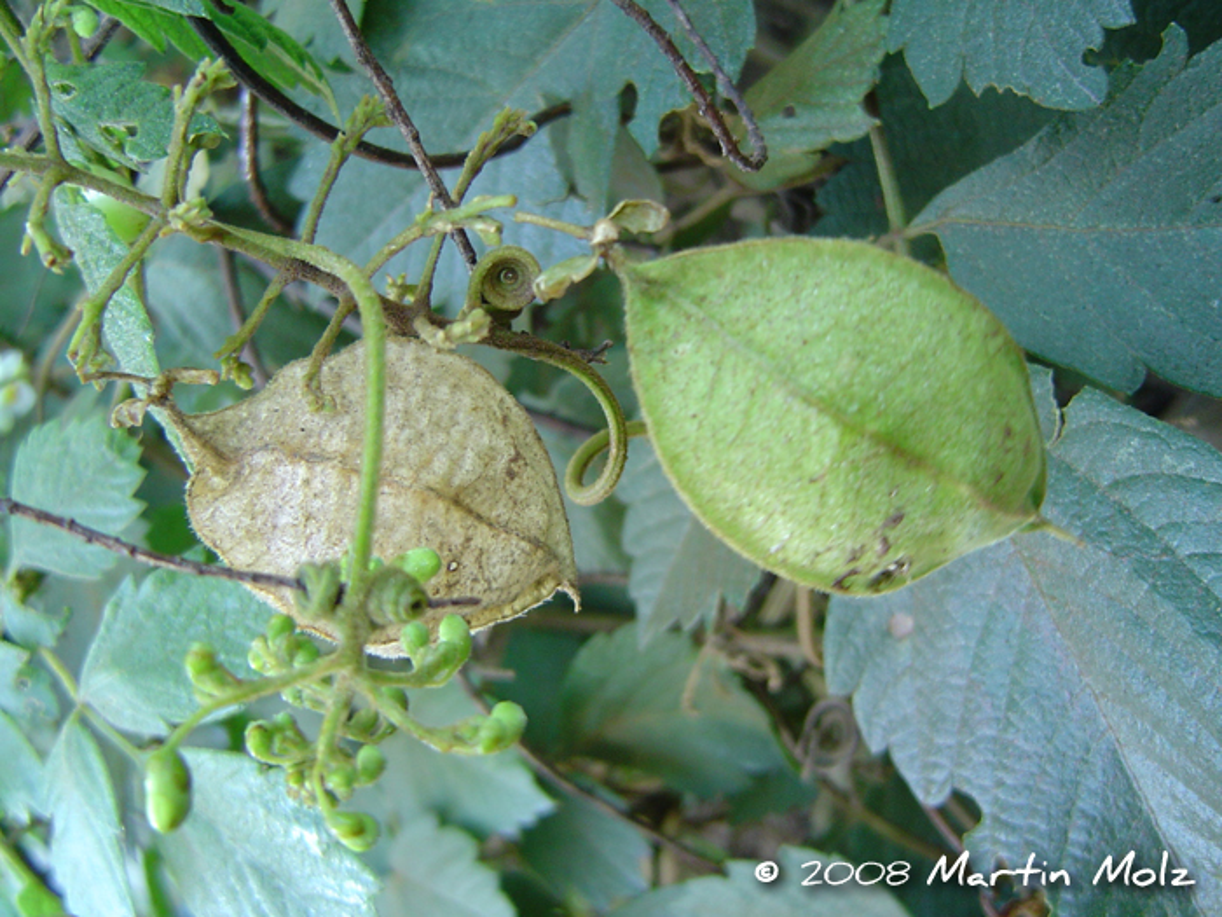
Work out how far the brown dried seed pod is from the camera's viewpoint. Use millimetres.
roughly 104 millimeters
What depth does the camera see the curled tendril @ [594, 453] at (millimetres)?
roughly 122 millimeters
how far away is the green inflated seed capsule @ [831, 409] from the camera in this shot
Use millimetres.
roughly 92 millimeters
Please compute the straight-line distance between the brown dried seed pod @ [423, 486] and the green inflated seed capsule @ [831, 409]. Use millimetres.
roughly 35 millimeters
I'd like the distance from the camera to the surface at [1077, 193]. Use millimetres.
roughly 134 millimeters
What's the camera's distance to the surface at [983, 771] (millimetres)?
roughly 141 millimeters
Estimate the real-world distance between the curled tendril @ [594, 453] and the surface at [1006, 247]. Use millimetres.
roughly 55 millimeters
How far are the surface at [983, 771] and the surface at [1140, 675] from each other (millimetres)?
roughly 22 millimeters
